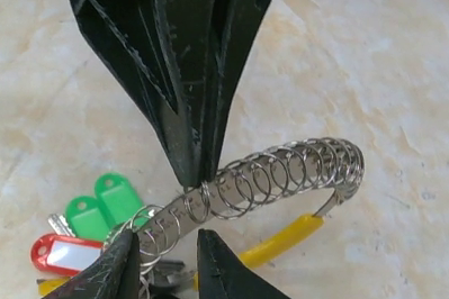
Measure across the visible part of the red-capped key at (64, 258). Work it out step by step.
Physical span ≈ 2.2 cm
Opposite edges: (62, 275), (68, 236)
Span in pixels = sqrt((68 - 62)^2 + (275 - 236)^2) = 39 px
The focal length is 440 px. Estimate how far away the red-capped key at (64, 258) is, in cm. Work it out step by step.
Distance = focal length * physical span / span in pixels = 440 * 2.2 / 39 = 24.8 cm
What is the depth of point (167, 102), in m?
0.16
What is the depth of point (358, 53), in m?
0.35
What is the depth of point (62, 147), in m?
0.28
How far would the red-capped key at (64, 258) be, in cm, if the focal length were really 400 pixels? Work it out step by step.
Distance = focal length * physical span / span in pixels = 400 * 2.2 / 39 = 22.6 cm
